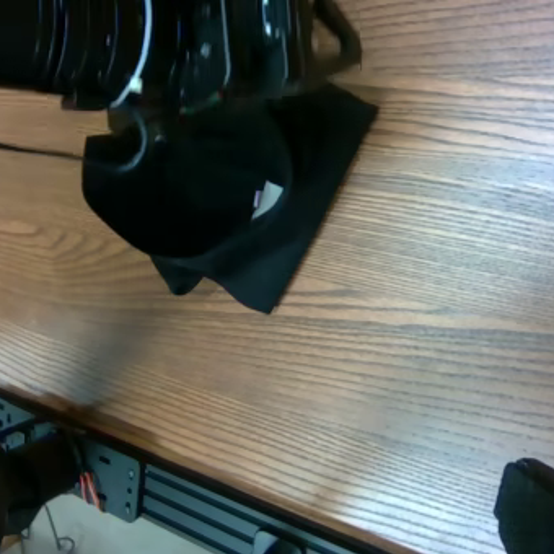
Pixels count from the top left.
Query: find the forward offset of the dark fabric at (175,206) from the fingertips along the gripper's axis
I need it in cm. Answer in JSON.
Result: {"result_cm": 36.0}
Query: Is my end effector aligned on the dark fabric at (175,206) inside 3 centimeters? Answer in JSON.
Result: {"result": false}
